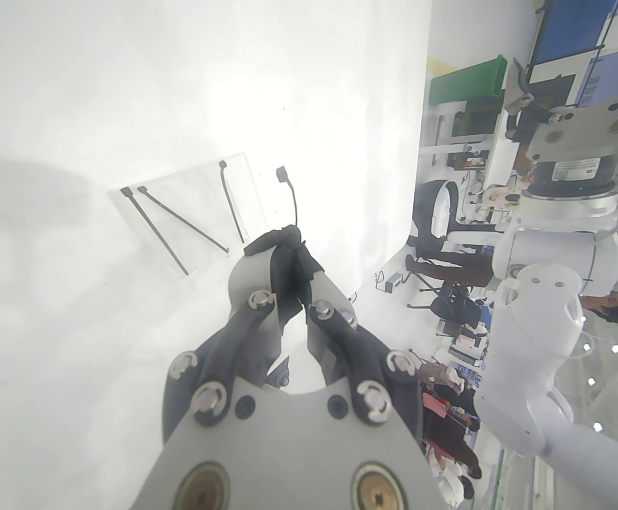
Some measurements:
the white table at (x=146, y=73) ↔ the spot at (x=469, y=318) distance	12.3ft
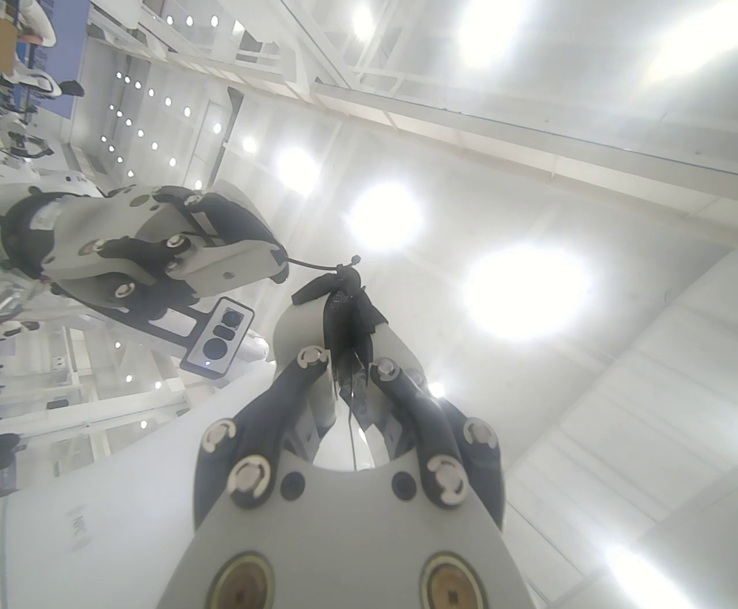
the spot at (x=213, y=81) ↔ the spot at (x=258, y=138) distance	4.8ft
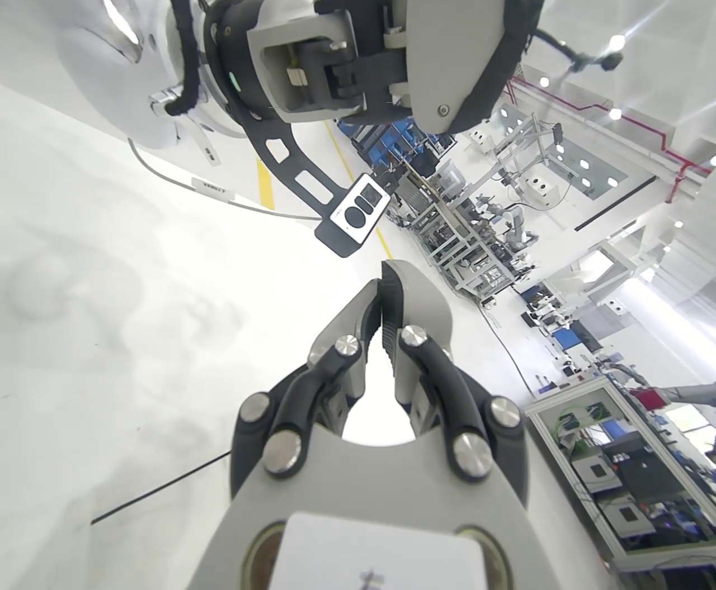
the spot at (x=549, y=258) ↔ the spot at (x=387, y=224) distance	14.4ft
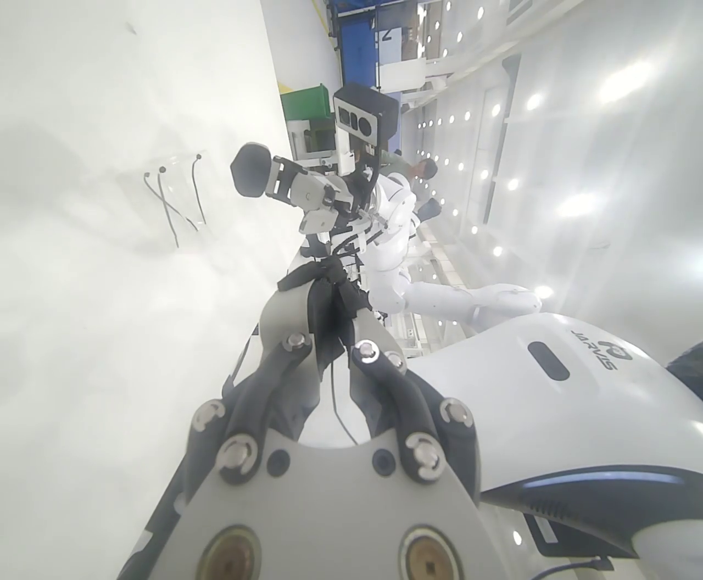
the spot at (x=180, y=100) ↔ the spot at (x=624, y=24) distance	18.8ft
